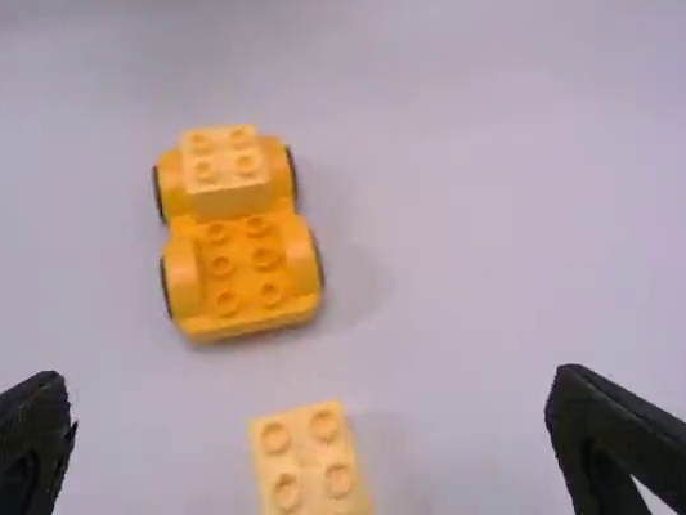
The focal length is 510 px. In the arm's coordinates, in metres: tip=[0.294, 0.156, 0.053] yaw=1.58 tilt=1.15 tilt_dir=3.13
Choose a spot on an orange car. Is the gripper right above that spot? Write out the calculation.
Orange car: at (245, 271)
Going straight down, the gripper lands at: (303, 483)
Offset right in the picture ≈ -0.023 m
Offset up in the picture ≈ 0.074 m
Picture right, in the arm's axes = (cos(yaw), sin(yaw)) = (cos(1.58), sin(1.58)) = (-0.009, 1.000)
Picture up, in the arm's axes = (-sin(yaw), cos(yaw)) = (-1.000, -0.009)
Move = offset right × picture right + offset up × picture up = -0.023 × (-0.009, 1.000) + 0.074 × (-1.000, -0.009) = (-0.074, -0.024) m
Target = tip + move = (0.294, 0.156) + (-0.074, -0.024) = (0.220, 0.132) m
Distance to move = √((-0.074)² + (-0.024)²) = 0.078 m
Lined up (within 0.02 m)? 0.078 ≥ 0.02, so no
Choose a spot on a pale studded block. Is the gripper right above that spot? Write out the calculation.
Pale studded block: at (225, 202)
Going straight down, the gripper lands at: (303, 483)
Offset right in the picture ≈ -0.032 m
Offset up in the picture ≈ 0.099 m
Picture right, in the arm's axes = (cos(yaw), sin(yaw)) = (cos(1.58), sin(1.58)) = (-0.009, 1.000)
Picture up, in the arm's axes = (-sin(yaw), cos(yaw)) = (-1.000, -0.009)
Move = offset right × picture right + offset up × picture up = -0.032 × (-0.009, 1.000) + 0.099 × (-1.000, -0.009) = (-0.099, -0.033) m
Target = tip + move = (0.294, 0.156) + (-0.099, -0.033) = (0.195, 0.123) m
Distance to move = √((-0.099)² + (-0.033)²) = 0.104 m
Lined up (within 0.02 m)? 0.104 ≥ 0.02, so no
